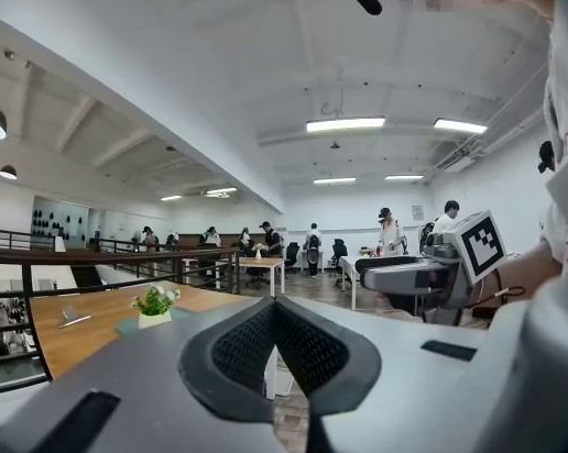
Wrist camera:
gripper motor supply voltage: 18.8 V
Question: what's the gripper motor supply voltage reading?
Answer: 18.8 V

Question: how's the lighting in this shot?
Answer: it's fairly well lit, with bright tube lights on the ceiling and a slightly dull grey look overall.

Question: Is pixel (x=321, y=121) out past 3 ft from the camera? Write 1 for yes and 0 for no.
Answer: 1

Question: What's the range from the camera to the point near (x=154, y=308)?
Answer: 1.5 ft.

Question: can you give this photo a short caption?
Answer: gripper view of a busy workroom

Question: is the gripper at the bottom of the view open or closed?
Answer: looks open

